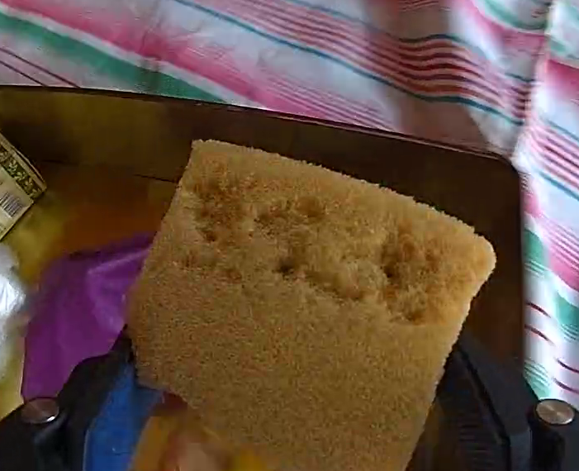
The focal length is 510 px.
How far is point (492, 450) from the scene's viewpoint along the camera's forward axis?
76 millimetres

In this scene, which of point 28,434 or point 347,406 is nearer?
point 28,434

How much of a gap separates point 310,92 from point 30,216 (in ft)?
0.45

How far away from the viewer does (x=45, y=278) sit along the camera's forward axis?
0.17 meters

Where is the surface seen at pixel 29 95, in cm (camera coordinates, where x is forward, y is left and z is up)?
(17.3, 10.2, 5.2)

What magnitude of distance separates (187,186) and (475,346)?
0.07 m

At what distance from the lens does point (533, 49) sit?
209 mm

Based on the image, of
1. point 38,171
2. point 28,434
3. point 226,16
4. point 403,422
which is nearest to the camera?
point 28,434

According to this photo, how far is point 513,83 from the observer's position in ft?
0.65

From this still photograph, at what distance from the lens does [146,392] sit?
0.341 ft

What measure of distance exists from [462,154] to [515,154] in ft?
0.16

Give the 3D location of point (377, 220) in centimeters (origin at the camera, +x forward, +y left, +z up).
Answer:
(9.8, -1.7, 0.3)

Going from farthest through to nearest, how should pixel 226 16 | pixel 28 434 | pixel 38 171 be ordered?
pixel 226 16
pixel 38 171
pixel 28 434

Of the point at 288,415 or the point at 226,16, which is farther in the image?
the point at 226,16

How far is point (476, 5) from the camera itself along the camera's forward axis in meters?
0.22

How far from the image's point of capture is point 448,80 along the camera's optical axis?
202 millimetres

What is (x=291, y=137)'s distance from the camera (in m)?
0.16

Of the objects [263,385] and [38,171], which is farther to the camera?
[38,171]

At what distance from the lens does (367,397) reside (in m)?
0.09

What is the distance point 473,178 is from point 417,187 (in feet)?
0.07

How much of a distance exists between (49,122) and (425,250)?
161 mm

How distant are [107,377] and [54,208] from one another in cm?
13.9

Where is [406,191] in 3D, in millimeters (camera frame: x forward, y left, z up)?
(166, -39, 14)
